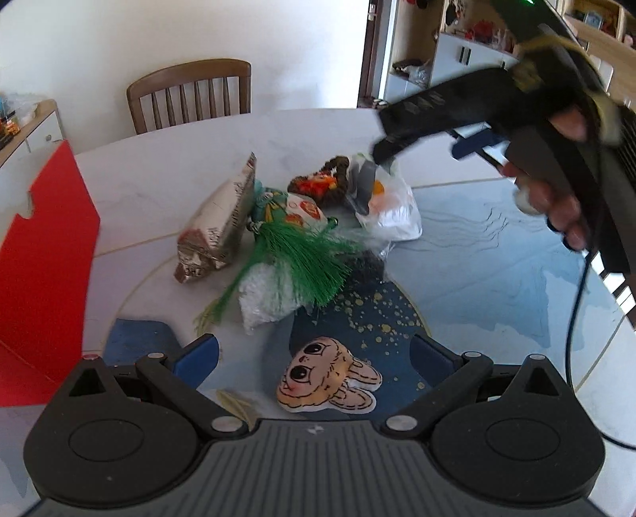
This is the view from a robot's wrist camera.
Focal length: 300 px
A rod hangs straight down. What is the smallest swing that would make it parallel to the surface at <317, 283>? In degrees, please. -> 55
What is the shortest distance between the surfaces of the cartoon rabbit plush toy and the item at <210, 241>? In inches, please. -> 3
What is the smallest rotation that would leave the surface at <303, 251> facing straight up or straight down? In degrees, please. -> 14
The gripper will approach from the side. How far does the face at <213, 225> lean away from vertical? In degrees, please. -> 83
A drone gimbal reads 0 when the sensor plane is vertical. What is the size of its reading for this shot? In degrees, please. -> 47
